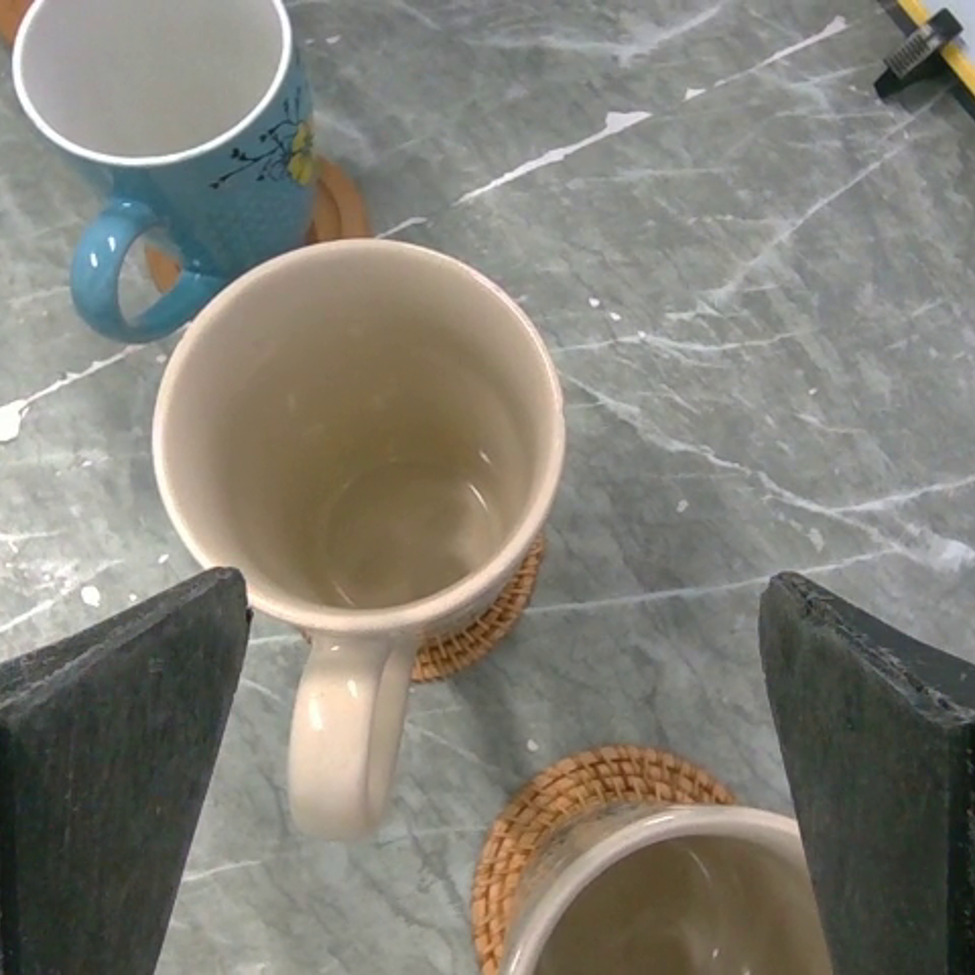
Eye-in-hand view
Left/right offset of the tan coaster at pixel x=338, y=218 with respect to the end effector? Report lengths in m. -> 0.078m left
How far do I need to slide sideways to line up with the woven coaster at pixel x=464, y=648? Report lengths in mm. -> 21mm left
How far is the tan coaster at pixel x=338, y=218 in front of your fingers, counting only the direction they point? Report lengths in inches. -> 9.4in
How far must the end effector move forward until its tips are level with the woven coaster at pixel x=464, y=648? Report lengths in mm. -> 81mm
